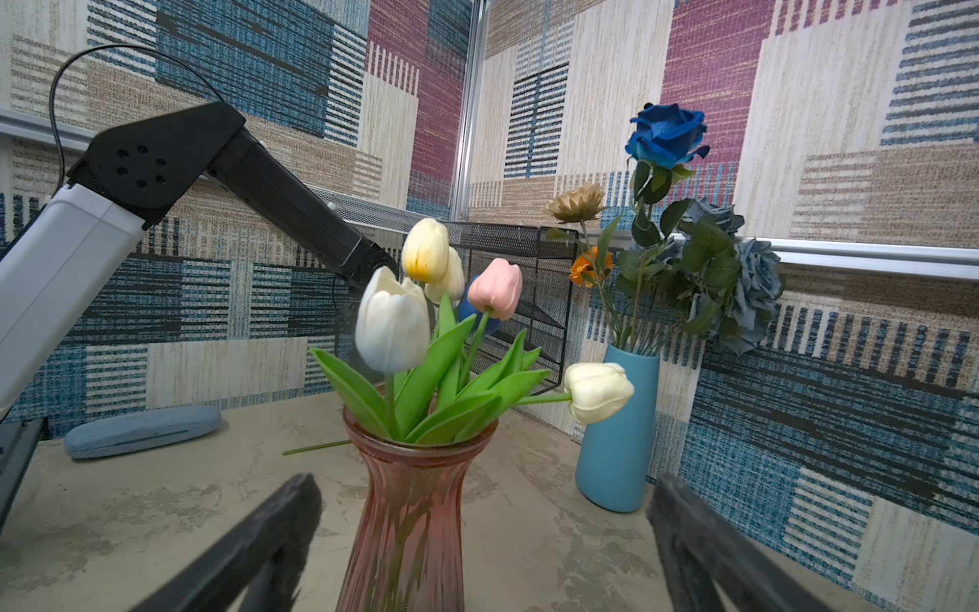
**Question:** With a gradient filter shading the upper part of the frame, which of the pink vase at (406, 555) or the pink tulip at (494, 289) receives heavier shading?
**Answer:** the pink tulip

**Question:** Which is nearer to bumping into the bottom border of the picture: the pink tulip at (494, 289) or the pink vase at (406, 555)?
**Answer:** the pink vase

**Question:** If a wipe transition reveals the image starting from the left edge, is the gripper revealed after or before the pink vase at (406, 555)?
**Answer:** after

